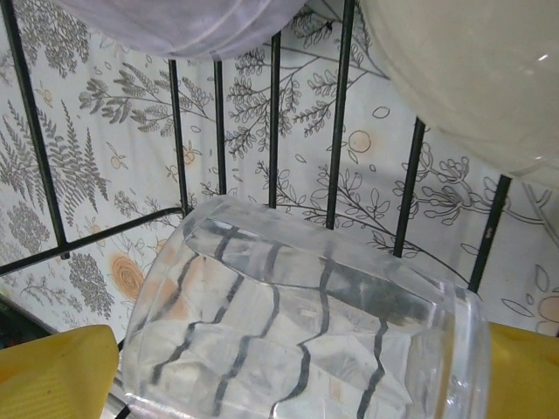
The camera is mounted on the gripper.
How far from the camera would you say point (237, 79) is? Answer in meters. That's 0.156 meters.
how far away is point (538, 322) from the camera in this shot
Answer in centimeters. The camera is 12.5 centimeters from point (538, 322).
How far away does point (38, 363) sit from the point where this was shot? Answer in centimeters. It's 6.9 centimeters away.
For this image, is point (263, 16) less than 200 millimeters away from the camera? yes
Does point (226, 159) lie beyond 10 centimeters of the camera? yes
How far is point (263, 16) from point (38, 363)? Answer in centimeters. I'd say 9.9 centimeters.
